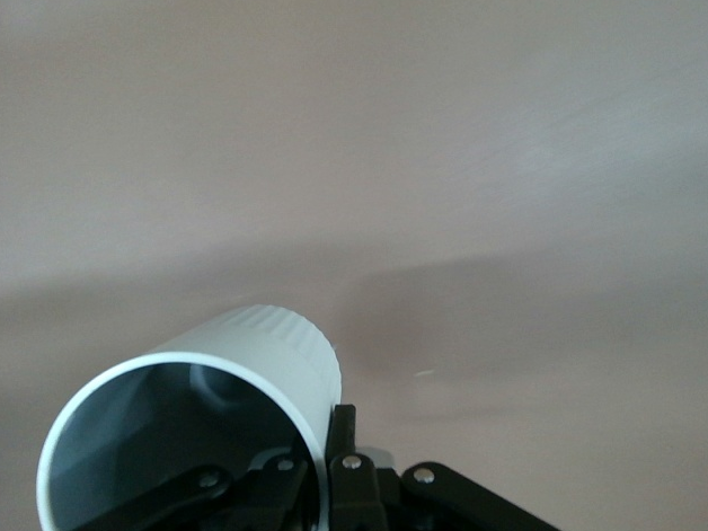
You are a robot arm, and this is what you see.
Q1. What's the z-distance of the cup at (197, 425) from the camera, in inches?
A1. Looks like 7.8 in.

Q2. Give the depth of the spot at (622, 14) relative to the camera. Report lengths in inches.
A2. 10.3 in from the camera.

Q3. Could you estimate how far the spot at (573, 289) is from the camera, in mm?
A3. Roughly 286 mm.

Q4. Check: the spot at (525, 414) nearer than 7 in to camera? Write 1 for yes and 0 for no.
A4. 0

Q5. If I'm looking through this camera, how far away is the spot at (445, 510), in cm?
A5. The camera is 9.6 cm from the spot at (445, 510).

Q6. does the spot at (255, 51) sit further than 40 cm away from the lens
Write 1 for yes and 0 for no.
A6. 0

